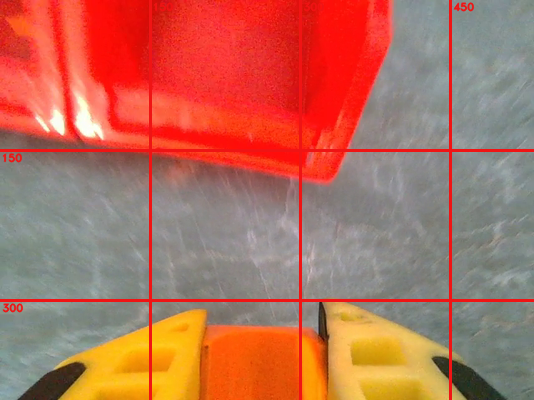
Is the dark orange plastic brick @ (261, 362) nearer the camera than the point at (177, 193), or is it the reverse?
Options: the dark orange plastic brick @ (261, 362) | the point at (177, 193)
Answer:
the dark orange plastic brick @ (261, 362)
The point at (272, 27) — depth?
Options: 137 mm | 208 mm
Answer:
208 mm
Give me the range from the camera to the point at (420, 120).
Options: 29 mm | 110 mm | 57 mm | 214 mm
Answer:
214 mm
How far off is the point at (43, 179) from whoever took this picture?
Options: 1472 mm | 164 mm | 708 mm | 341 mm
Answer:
164 mm
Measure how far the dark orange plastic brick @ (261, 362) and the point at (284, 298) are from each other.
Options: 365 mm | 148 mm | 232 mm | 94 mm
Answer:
94 mm
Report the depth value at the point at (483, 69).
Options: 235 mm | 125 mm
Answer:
235 mm
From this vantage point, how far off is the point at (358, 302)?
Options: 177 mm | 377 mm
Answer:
177 mm
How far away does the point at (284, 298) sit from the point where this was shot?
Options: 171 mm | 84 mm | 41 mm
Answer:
171 mm
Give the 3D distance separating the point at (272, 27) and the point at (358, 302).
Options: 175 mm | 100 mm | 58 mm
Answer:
175 mm
